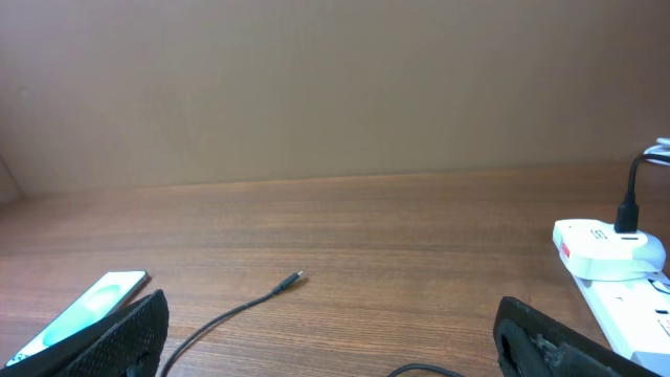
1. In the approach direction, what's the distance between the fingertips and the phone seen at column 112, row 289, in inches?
10.2
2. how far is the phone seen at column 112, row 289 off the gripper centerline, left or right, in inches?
left by 11.0
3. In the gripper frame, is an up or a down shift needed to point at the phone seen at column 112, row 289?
down
